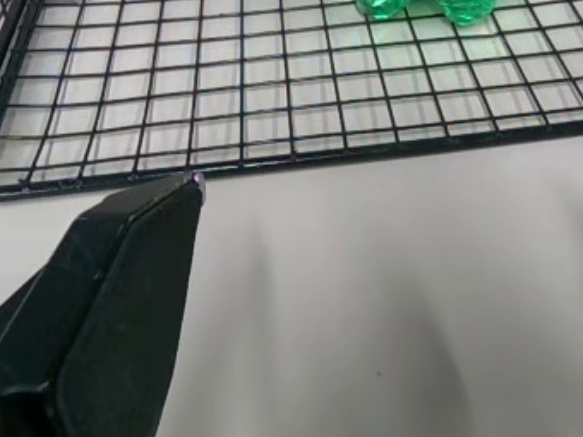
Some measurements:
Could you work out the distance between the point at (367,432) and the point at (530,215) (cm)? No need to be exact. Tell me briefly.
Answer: As the crow flies, the point at (367,432) to the point at (530,215) is 6 centimeters.
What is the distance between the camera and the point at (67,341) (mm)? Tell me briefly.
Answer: The distance from the camera to the point at (67,341) is 66 millimeters.
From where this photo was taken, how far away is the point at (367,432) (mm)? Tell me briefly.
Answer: The range from the camera to the point at (367,432) is 125 millimeters.
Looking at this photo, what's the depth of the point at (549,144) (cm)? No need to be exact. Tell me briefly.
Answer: In this image, the depth of the point at (549,144) is roughly 16 centimeters.
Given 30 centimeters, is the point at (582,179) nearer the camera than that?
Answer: Yes.
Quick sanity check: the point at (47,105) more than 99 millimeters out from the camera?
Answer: Yes.
